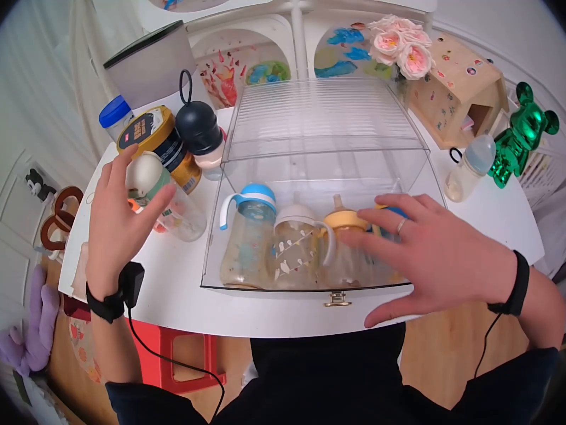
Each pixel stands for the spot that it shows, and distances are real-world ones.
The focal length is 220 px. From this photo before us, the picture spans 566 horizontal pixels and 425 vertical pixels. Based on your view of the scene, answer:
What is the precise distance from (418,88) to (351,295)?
56.0 cm

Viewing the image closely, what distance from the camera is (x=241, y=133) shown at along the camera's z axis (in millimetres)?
498

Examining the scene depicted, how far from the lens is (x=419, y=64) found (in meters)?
0.303

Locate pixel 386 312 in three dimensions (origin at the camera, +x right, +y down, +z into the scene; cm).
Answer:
(10.1, 9.8, 17.8)

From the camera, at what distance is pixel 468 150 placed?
26.7 centimetres

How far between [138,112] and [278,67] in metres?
0.467

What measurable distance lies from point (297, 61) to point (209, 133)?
1.525 ft

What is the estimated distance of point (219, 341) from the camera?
82.5 cm

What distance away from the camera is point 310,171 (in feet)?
1.408

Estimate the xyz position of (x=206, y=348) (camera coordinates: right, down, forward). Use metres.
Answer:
(-0.321, 0.577, 0.745)

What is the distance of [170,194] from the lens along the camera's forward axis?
0.238 m

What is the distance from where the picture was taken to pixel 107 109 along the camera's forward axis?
0.390 meters

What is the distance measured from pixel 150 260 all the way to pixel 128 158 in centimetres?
22.8

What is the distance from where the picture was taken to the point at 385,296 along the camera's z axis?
0.317 meters

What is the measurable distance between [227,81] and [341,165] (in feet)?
1.705

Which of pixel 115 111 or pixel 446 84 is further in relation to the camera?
pixel 115 111

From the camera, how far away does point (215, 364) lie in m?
0.763

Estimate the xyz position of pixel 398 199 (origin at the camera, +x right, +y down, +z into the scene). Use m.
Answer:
(0.124, -0.013, 0.210)

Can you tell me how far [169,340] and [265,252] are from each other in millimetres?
561
